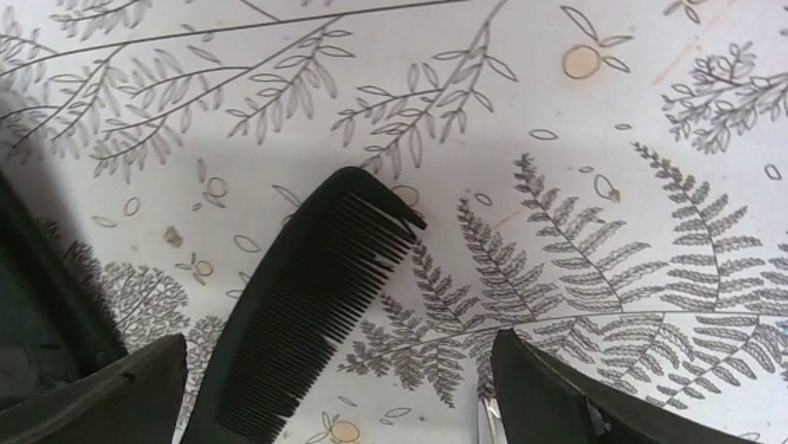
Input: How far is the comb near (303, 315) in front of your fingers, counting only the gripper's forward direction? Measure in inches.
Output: 0.9 in.
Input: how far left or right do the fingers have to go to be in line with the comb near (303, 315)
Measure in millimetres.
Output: Left: 12 mm.
